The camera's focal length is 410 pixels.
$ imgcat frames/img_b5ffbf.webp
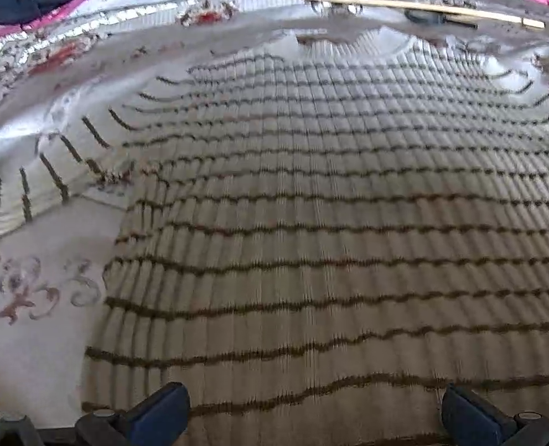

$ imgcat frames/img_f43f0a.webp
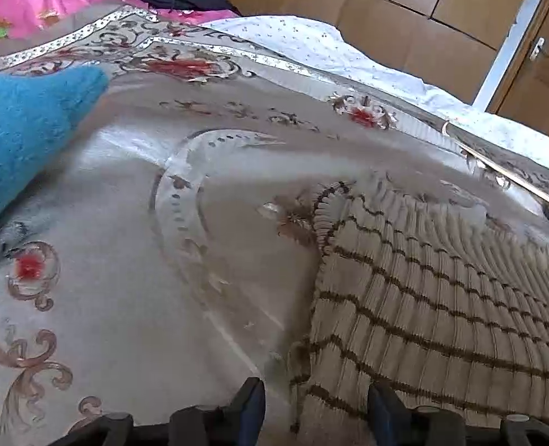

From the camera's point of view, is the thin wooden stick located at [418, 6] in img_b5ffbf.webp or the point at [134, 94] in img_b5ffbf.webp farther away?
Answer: the thin wooden stick located at [418, 6] in img_b5ffbf.webp
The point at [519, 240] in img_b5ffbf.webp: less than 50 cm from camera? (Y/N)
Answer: Y
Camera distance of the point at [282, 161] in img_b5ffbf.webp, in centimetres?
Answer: 28.1 cm
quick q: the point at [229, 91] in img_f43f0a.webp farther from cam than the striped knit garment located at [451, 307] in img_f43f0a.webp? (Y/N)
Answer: Y
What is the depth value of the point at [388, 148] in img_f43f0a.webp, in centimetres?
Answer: 51.4 cm
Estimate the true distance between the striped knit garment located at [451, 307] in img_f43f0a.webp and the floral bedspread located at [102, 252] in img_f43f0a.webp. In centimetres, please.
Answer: 18.8 cm
